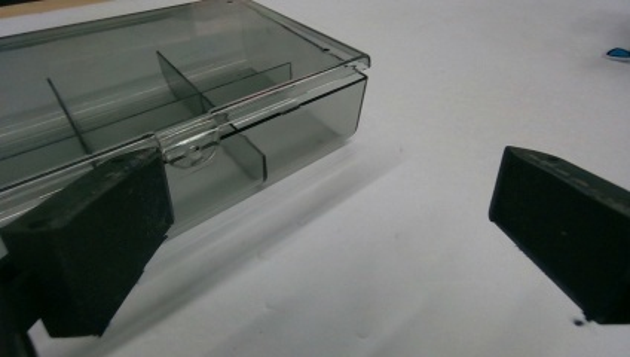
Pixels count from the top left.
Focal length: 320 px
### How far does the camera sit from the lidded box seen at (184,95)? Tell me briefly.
It's roughly 193 mm from the lens.

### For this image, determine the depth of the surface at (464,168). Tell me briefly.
It's 181 mm away.

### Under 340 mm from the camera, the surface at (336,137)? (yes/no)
Yes

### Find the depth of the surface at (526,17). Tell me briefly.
The camera is 350 mm from the surface at (526,17).

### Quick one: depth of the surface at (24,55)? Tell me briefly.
It's about 160 mm away.

